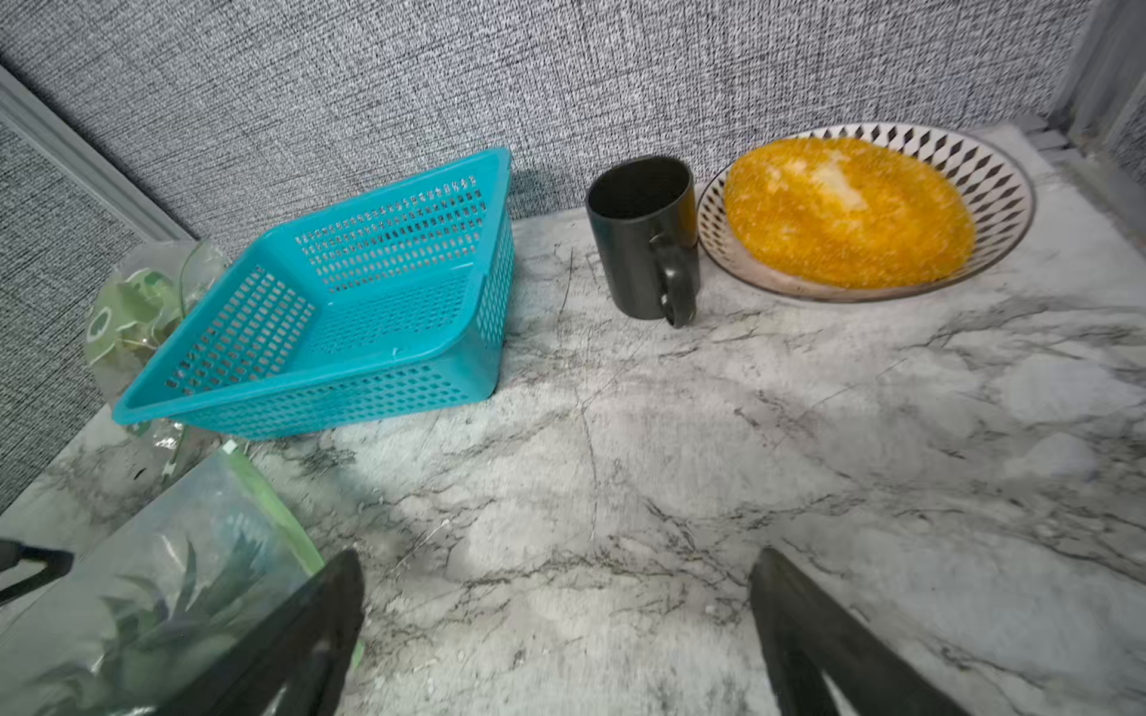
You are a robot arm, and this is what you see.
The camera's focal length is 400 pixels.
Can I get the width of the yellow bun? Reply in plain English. The width of the yellow bun is 10.1 cm.
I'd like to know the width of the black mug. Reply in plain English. The black mug is approximately 7.5 cm in width.
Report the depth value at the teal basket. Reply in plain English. The teal basket appears at a camera distance of 50.8 cm.
